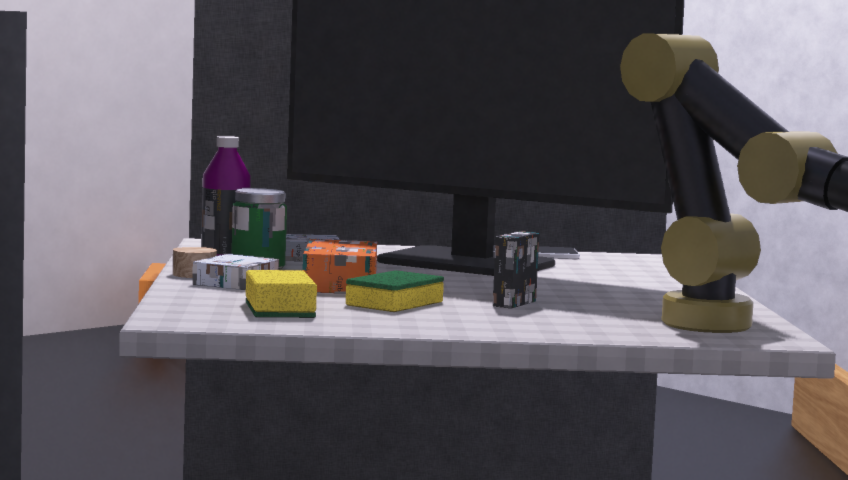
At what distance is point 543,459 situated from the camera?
117.15 inches

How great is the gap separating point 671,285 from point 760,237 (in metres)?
2.74

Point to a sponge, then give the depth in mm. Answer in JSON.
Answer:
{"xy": [394, 291], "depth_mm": 2047}

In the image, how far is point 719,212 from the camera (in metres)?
2.02

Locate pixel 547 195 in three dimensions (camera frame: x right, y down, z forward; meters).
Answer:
(0.171, -0.062, 2.423)

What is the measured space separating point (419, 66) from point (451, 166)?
0.493ft

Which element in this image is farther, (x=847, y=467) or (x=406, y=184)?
(x=847, y=467)

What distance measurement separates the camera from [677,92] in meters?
2.02

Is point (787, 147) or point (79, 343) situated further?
point (79, 343)

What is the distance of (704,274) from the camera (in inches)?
78.51

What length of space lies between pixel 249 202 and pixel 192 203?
588 millimetres

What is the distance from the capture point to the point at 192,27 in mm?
6046

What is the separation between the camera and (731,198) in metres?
5.09

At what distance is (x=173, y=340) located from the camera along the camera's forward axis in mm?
1870

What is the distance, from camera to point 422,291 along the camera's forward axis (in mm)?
2096

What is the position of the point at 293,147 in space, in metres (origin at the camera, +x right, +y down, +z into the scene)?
(-0.194, -0.137, 2.601)

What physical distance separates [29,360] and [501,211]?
2.76 metres

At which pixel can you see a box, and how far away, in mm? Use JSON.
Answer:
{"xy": [229, 270], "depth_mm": 2175}

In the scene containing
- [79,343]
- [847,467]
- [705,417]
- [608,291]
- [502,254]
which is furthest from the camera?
[79,343]
